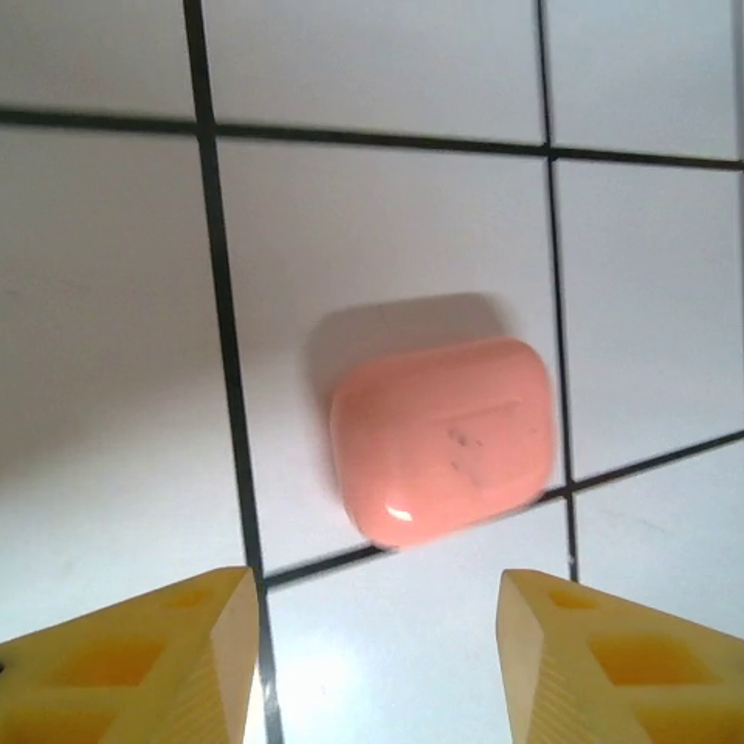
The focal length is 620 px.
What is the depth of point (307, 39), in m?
0.138
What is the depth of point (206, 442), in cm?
13.1
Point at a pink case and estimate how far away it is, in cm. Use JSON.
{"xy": [444, 439], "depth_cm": 13.5}
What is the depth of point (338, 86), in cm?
14.2
